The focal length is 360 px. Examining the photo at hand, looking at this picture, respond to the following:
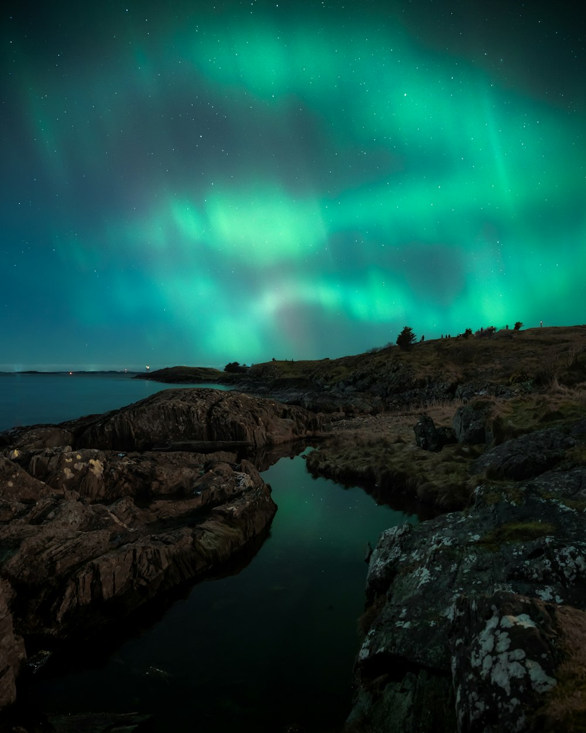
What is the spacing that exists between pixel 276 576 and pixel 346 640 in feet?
13.9

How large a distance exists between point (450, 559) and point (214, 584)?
8757 millimetres

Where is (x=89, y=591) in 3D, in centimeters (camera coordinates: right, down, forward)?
(-633, 699, 1117)

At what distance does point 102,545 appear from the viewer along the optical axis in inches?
507

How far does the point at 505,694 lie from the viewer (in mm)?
3988

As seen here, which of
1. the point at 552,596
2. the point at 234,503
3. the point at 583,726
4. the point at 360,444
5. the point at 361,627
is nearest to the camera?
the point at 583,726

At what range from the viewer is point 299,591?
1292cm

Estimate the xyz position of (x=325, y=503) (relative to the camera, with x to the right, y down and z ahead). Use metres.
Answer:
(1.99, 8.38, 21.98)

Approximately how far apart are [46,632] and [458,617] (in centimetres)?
1129

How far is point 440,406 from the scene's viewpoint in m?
51.3

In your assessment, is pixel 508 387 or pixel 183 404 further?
pixel 508 387

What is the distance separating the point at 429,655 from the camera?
6.39 metres

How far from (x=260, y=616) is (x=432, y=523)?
20.7 ft

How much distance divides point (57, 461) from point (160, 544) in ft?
39.2

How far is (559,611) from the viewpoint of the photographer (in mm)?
4621

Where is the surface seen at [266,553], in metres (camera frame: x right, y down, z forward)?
(-1.15, 8.25, 15.88)

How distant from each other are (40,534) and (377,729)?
12158 millimetres

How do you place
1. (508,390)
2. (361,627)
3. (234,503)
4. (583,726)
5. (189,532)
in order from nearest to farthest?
(583,726), (361,627), (189,532), (234,503), (508,390)

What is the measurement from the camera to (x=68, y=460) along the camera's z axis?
21.5m

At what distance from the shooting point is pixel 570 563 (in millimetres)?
6980

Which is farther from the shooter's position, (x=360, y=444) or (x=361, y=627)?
(x=360, y=444)

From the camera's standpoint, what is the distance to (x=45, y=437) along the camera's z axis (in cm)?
3219

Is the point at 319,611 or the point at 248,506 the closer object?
the point at 319,611
